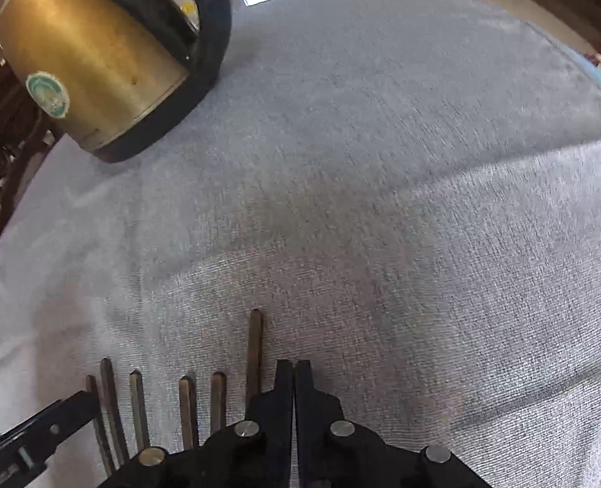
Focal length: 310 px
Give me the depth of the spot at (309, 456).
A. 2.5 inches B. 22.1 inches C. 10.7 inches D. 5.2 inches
A
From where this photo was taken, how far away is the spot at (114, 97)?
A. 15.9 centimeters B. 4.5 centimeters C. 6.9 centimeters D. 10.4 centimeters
A
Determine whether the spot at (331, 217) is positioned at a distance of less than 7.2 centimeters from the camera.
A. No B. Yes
A
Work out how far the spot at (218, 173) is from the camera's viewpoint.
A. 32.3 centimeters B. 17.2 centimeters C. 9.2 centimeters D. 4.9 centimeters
B
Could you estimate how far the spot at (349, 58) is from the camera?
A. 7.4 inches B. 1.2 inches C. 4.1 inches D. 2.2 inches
A
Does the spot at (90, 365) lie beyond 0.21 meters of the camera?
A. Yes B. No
B
